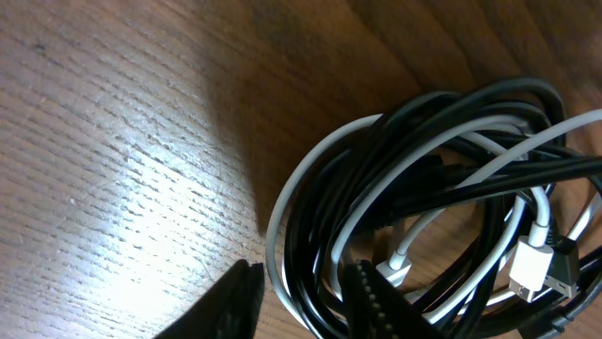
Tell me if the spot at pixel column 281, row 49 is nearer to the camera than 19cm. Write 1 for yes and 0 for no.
1

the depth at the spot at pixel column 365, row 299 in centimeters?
7.4cm.

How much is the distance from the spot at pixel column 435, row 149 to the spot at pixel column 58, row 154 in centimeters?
11.5cm.

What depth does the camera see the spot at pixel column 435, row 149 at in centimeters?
9.9cm.

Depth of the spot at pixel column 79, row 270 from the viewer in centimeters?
10.6cm.

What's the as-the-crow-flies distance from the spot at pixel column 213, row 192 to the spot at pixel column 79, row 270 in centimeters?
5.7cm.

